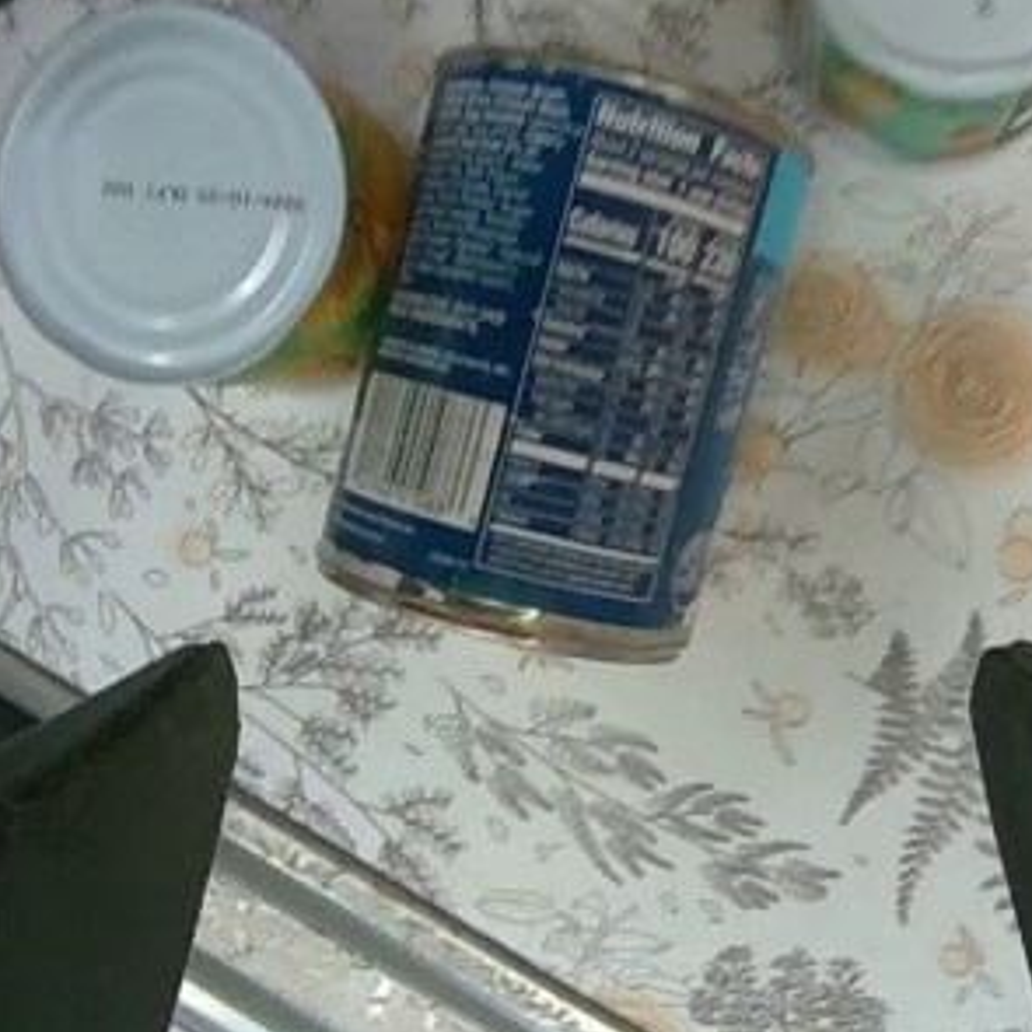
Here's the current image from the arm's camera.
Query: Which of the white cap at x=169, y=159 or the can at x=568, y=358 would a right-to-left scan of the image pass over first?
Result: the can
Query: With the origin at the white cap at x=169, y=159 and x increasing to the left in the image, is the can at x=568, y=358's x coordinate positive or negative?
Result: negative
